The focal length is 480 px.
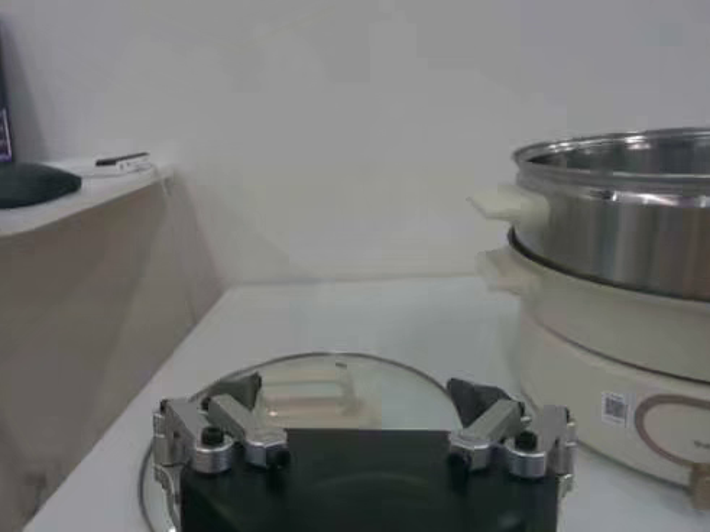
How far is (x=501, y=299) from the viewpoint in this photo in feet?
2.143

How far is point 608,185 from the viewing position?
30.9cm

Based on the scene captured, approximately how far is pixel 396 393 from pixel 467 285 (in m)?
0.278

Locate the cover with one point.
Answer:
(336,388)

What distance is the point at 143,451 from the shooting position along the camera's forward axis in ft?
1.402

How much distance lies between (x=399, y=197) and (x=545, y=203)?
1.242 feet

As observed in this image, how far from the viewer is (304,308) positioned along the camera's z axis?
68.0 centimetres

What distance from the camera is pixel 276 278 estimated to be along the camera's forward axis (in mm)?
783

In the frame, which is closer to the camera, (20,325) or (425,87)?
(425,87)

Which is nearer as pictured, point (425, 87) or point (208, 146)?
point (425, 87)

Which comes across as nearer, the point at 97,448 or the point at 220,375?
the point at 97,448

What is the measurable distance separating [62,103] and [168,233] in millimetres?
255

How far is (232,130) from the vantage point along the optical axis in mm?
713

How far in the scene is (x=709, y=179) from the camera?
0.888 feet

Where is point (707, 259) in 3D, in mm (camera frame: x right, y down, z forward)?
(206, -4, 283)

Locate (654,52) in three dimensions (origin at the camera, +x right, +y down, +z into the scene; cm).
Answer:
(39.0, -27.8, 63.0)

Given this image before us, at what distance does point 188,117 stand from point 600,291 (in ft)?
2.026

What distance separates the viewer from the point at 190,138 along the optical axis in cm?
72.1
